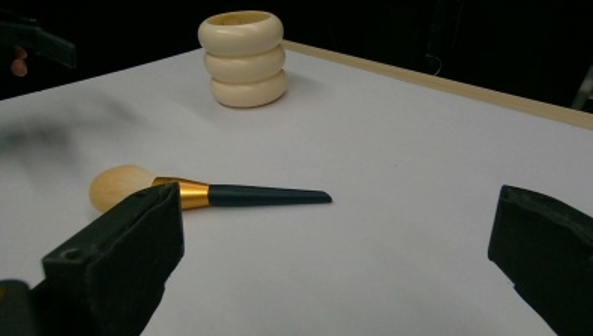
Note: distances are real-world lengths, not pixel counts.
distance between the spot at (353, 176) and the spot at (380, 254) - 0.09 m
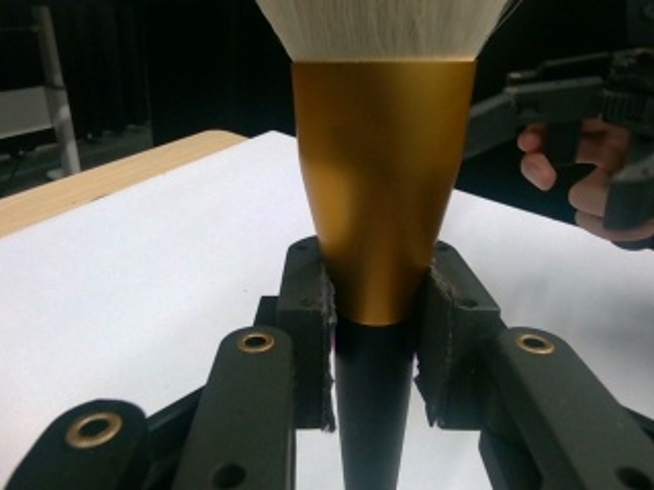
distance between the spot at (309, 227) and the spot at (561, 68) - 0.24 m
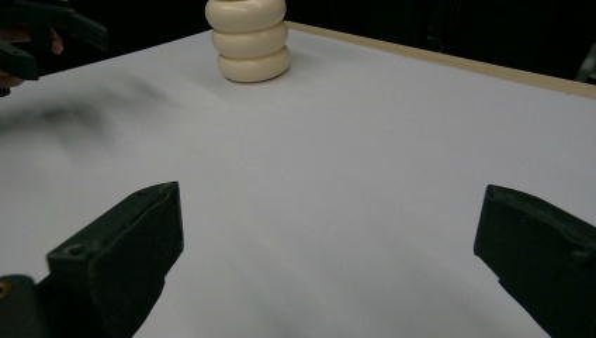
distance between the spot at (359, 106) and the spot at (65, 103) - 0.40 m
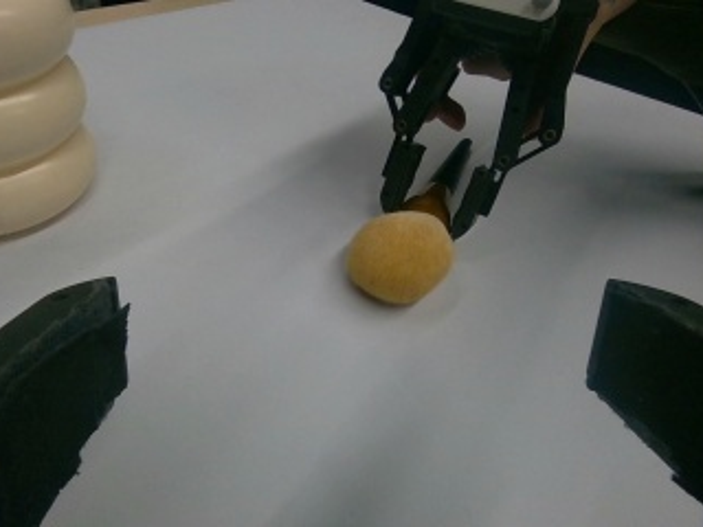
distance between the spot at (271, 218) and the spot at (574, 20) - 0.17 m
